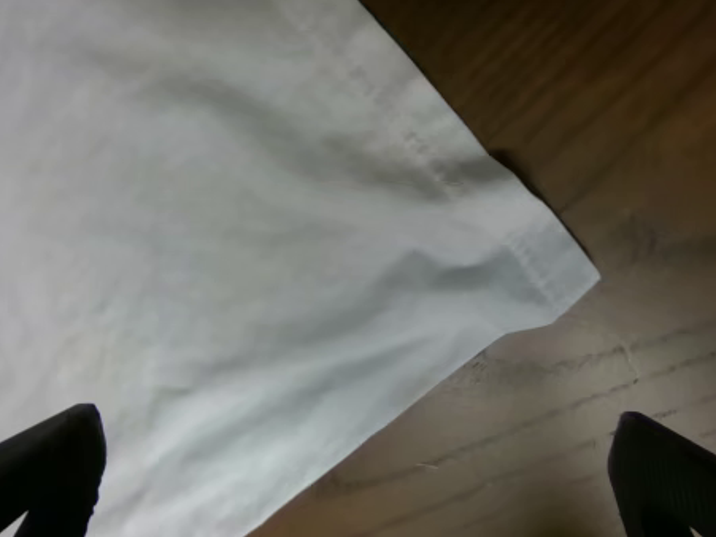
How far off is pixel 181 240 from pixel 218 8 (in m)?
0.088

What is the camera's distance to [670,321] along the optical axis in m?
0.186

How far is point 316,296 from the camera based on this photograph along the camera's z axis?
0.207m

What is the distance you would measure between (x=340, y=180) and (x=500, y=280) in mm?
70

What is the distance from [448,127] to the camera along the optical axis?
0.174 metres

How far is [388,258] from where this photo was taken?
19.6 cm

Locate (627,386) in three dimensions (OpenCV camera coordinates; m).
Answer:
(0.105, 0.046, 0.199)

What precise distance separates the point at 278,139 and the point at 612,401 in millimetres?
164

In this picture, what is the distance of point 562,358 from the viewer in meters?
0.199

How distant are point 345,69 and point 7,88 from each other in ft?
0.438

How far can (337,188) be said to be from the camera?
18.8 centimetres

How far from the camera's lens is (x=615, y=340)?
0.193m

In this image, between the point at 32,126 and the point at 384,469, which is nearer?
the point at 32,126

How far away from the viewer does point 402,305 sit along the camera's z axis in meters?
0.202

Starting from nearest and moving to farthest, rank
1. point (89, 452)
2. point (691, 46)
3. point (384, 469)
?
point (89, 452) → point (691, 46) → point (384, 469)

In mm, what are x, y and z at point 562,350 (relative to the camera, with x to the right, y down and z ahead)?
(79, 31, 198)

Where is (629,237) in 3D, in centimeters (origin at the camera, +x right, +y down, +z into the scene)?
(9.4, -1.1, 17.7)

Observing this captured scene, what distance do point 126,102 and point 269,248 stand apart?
0.248 ft

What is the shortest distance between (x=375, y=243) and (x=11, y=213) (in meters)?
0.157

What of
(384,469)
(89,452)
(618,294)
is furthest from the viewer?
(384,469)

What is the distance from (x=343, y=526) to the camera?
0.255 metres

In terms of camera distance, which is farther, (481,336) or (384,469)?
(384,469)

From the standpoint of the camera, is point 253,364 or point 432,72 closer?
point 432,72
